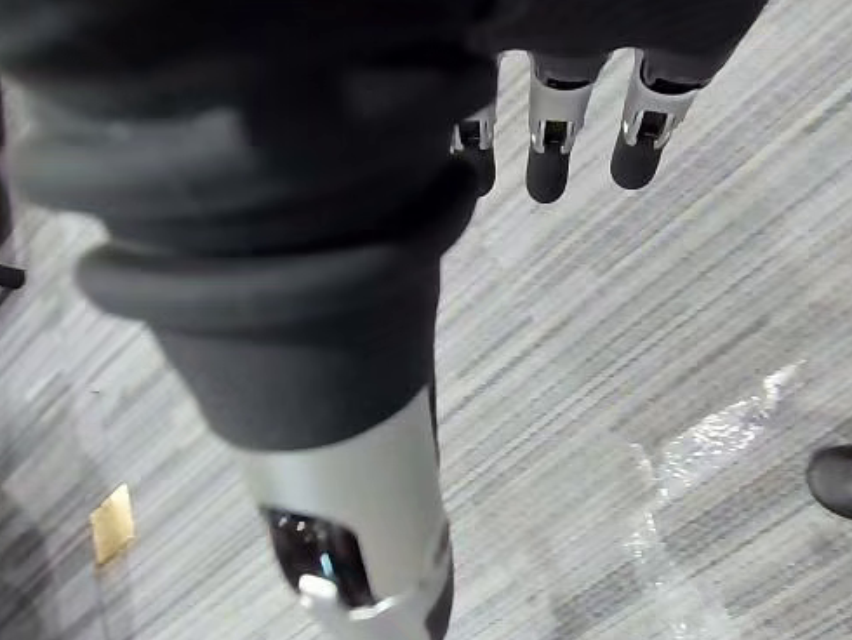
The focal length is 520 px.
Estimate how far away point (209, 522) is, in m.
0.90
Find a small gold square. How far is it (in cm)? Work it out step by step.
Location: (113, 520)
Edge pixels: (109, 496), (116, 556)
Span in pixels = √((116 - 109)² + (556 - 496)²) = 60 px
Actual span ≈ 11.5 cm
Distance = focal length × actual span / span in pixels = 520 × 11.5 / 60 = 99.7 cm
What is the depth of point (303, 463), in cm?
7.6
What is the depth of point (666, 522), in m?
0.56
